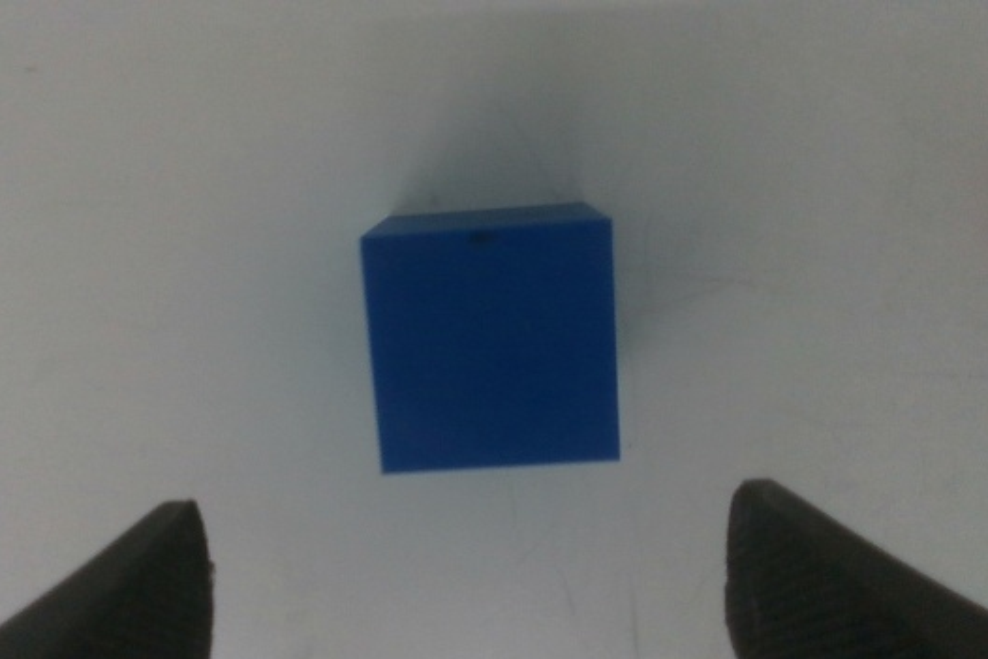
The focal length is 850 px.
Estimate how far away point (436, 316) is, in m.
0.167
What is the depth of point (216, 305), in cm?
21.6
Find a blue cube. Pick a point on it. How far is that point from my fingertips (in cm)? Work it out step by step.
Where the fingertips would meet: at (476, 558), depth ≈ 11.9 cm
Blue cube: at (491, 338), depth ≈ 16.7 cm
Ahead = object depth − fingertip depth = 16.7 − 11.9 = 4.8 cm
Right of the fingertips ≈ 0.5 cm
Down from the fingertips ≈ -3.1 cm
Distance = √(ahead² + right² + down²) = √(4.8² + 0.5² + (-3.1)²) = 5.7 cm
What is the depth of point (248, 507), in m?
0.228
